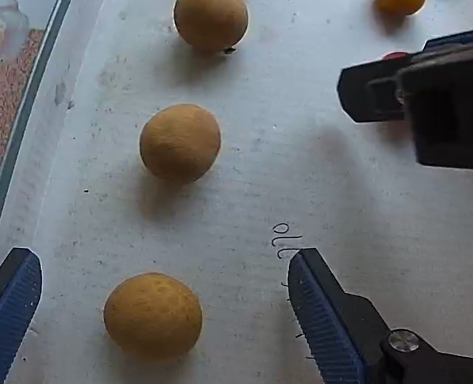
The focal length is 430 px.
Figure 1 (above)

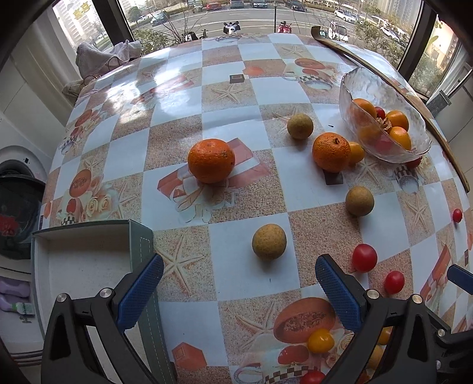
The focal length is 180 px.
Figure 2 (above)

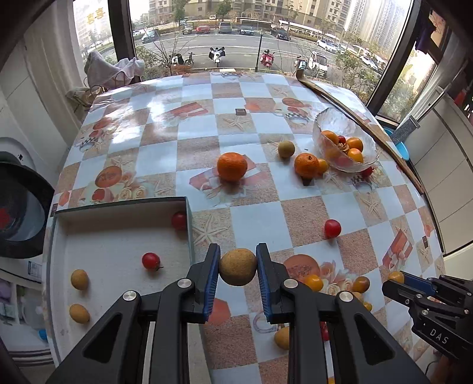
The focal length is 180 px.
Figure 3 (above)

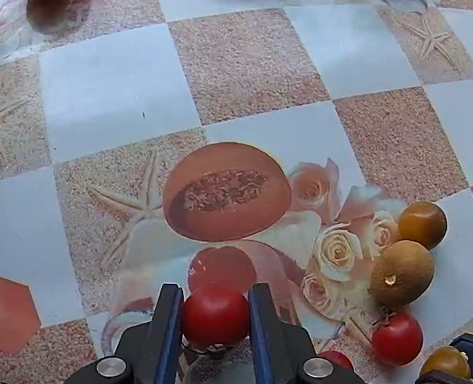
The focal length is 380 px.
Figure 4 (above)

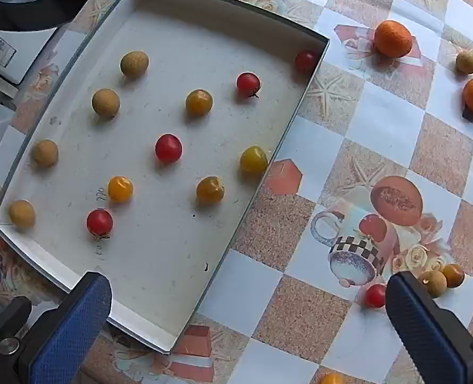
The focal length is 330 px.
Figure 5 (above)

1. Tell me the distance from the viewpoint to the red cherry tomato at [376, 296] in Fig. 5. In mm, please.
Maybe 241 millimeters.
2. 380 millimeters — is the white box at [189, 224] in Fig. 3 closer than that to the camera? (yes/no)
Yes
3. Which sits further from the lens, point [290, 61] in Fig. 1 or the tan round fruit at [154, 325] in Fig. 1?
I think point [290, 61] in Fig. 1.
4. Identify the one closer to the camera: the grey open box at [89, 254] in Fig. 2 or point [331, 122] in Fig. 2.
Going with the grey open box at [89, 254] in Fig. 2.
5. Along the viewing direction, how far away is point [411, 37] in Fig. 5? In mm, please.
Roughly 255 millimeters.
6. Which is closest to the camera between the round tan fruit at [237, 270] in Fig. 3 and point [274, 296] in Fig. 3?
That's point [274, 296] in Fig. 3.
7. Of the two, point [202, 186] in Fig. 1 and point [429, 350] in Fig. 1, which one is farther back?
point [202, 186] in Fig. 1
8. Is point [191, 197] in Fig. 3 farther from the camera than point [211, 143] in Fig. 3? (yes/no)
No
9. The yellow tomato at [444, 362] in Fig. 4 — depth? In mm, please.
Roughly 123 millimeters.
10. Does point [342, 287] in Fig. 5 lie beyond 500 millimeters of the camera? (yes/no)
No
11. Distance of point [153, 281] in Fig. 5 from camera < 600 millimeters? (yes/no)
Yes
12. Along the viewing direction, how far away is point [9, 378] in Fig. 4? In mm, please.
115 millimeters or so.
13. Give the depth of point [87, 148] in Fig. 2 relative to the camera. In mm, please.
Point [87, 148] in Fig. 2 sits about 197 millimeters away.
